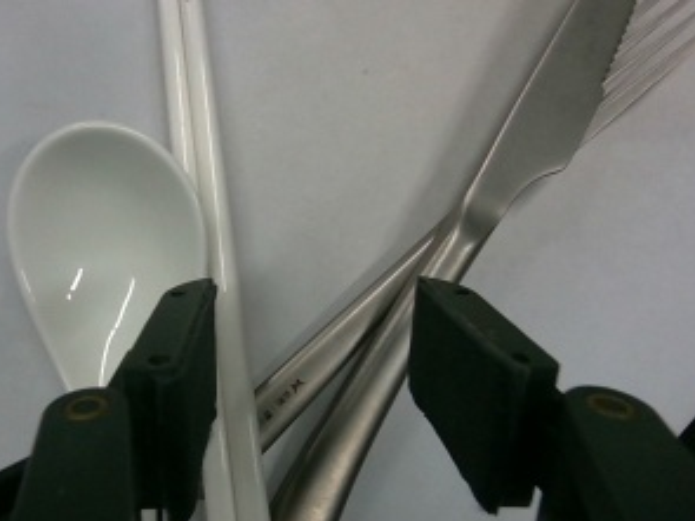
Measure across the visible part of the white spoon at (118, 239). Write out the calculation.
Physical size ≈ 4.4 cm
Edges: (22, 287), (195, 201)
Size in pixels = sqrt((195 - 22)^2 + (287 - 201)^2) = 193 px
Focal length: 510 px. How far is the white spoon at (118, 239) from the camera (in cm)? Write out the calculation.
Depth = focal length * physical size / size in pixels = 510 * 4.4 / 193 = 11.6 cm
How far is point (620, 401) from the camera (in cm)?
6.6
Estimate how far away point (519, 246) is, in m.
0.149
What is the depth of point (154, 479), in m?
0.070
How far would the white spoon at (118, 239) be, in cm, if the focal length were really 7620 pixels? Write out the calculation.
Depth = focal length * physical size / size in pixels = 7620 * 4.4 / 193 = 173.7 cm
